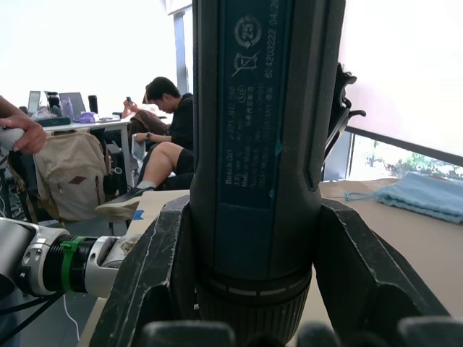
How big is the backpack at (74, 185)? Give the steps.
Real span ≈ 38.8 cm
Opposite edges: (68, 134), (78, 219)
Apparent span = √((78 - 68)² + (219 - 134)²) = 86 px
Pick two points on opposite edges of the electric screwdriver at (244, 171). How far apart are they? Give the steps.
Real span ≈ 3.2 cm
Opposite edges: (195, 171), (320, 173)
Apparent span = √((320 - 195)² + (173 - 171)²) = 125 px
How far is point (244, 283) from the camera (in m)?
0.077
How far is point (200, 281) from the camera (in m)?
0.085
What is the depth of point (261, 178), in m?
0.068
